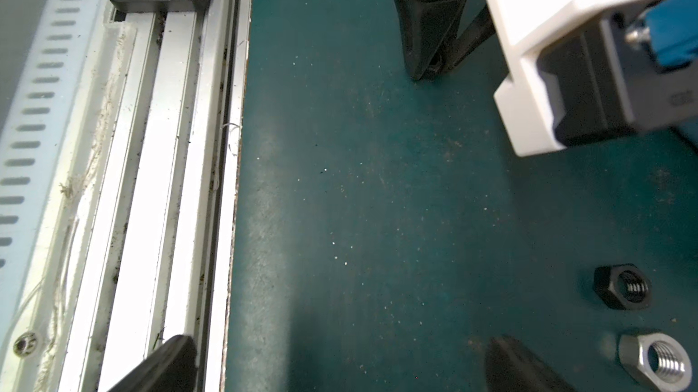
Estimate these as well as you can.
Question: Measuring the gap starting at the black nut at [623, 285] and ending at the gripper, which direction would the ruler point, from the camera's view, right or left?
Answer: Left

Question: Compared with panning left, does panning the camera right carry more or less chance of the black nut at [623, 285] blocking the middle of the view?
Answer: More

Question: In pixel coordinates with the origin at the top-left and y increasing downward, which has the smaller y value: the silver nut at [656, 361] or the black nut at [623, 285]?
Answer: The black nut

